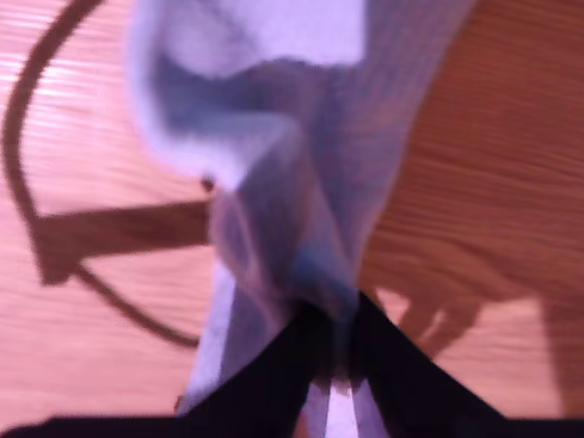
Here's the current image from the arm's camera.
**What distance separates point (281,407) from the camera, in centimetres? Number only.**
8.2

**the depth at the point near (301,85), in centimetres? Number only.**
12.5

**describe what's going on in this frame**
A dark two-fingered gripper at the bottom of the frame is at a piece of soft, folded fabric, which looks pinched between the fingertips. The fabric runs up to the top of the frame over a wood-grain surface. Shadows, including a thin curved one on the left, fall across the wood.

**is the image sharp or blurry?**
Blurry, especially the fabric.

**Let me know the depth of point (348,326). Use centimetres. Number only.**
11.6

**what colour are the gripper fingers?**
The gripper fingers look black.

